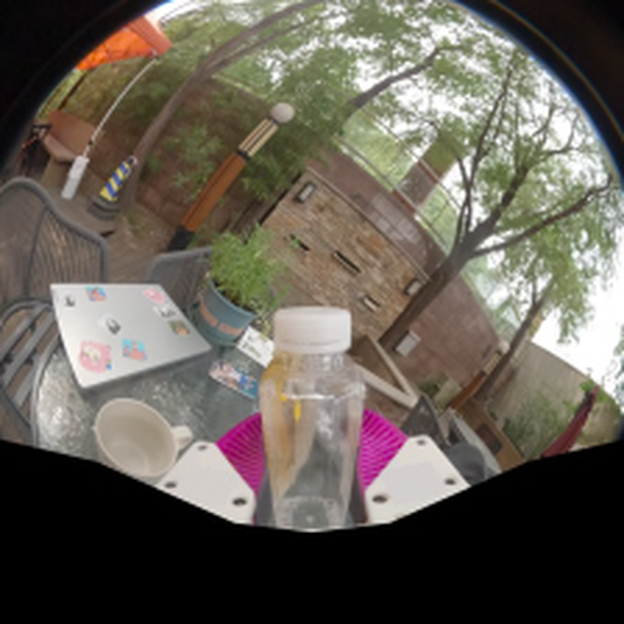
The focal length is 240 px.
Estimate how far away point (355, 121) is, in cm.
275.1
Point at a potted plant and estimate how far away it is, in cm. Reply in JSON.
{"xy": [243, 285], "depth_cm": 51.6}
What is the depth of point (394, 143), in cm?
295.7
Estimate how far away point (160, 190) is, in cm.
262.8
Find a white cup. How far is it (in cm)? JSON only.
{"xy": [132, 438], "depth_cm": 18.7}
